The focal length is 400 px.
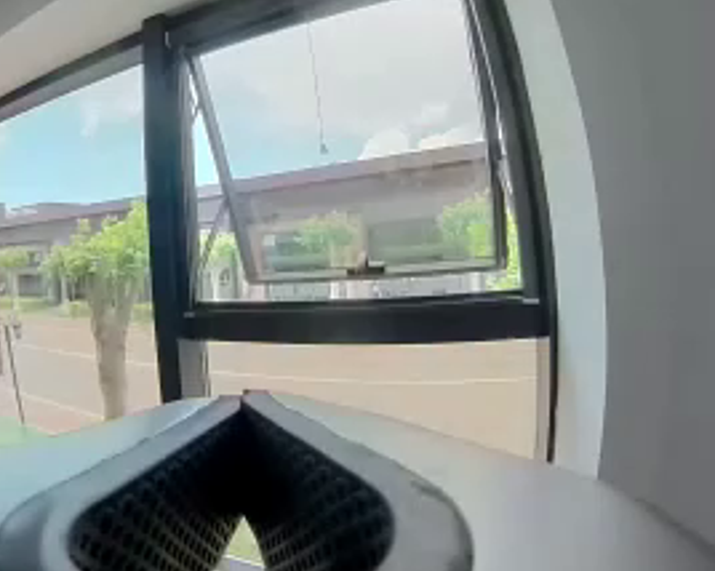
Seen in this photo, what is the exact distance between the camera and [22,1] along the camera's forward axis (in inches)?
26.99

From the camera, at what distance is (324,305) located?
36.68 inches

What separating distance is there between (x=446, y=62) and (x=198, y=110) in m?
0.718

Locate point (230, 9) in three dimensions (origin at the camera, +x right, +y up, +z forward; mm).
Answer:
(-308, 734, 874)

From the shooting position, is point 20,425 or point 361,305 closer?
point 361,305

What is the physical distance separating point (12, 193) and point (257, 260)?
115.0 cm

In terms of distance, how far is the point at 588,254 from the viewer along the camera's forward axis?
1.951 ft

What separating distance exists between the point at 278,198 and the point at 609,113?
0.899m

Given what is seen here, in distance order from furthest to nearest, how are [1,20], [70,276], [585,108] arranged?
[70,276] > [1,20] > [585,108]

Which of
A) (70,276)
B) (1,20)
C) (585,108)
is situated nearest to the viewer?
(585,108)

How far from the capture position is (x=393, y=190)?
1.125m

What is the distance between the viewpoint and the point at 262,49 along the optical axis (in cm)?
99.0

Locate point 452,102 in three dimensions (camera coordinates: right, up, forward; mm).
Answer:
(261, 456, 991)

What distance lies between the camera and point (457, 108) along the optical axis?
3.260ft

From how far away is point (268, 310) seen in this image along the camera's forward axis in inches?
37.64

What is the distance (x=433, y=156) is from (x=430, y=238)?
0.761 ft

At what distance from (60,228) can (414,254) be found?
126.3 cm

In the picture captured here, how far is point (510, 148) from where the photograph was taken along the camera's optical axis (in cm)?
80.5

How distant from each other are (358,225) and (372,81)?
0.407 metres

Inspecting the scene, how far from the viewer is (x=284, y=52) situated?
98.7 centimetres

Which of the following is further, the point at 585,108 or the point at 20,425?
the point at 20,425

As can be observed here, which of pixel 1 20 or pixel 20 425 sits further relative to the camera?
pixel 20 425

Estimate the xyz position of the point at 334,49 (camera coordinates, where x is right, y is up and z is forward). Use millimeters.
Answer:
(-36, 627, 970)
